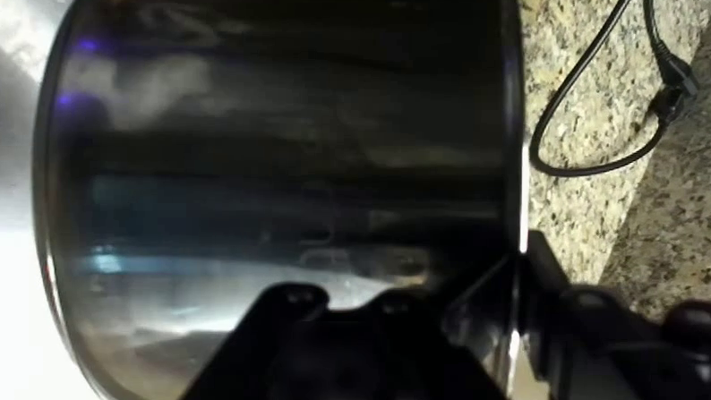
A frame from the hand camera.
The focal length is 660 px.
camera depth of point (371,182) (millimetres): 148
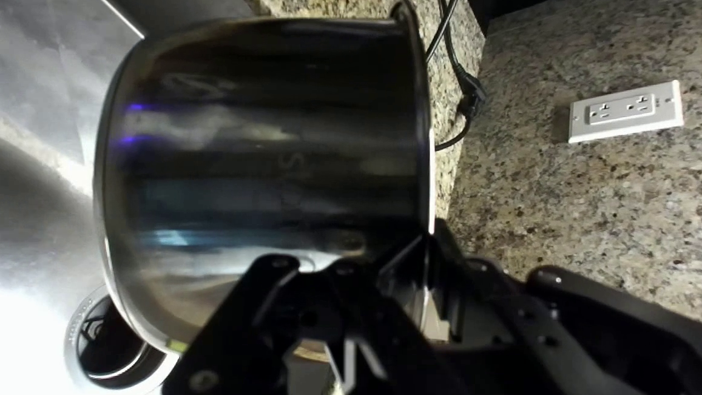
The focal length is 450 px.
camera depth of point (553,278) (millimetres): 122
